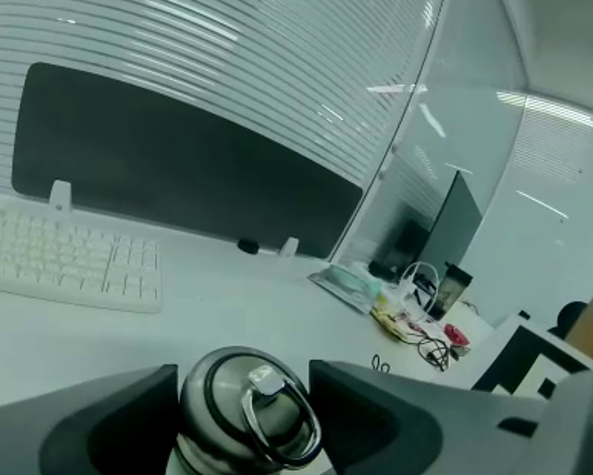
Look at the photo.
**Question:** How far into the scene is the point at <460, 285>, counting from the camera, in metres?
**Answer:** Looks like 0.743 m.

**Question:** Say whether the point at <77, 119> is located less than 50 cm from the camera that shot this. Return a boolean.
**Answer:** True

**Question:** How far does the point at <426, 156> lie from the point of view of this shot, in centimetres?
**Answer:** About 83.9 cm.

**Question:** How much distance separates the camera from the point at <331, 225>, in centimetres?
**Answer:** It's about 67.9 cm away.

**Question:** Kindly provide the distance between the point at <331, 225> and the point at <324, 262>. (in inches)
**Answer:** Close to 5.2 in.

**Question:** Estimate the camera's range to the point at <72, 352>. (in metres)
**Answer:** Roughly 0.134 m from the viewpoint.

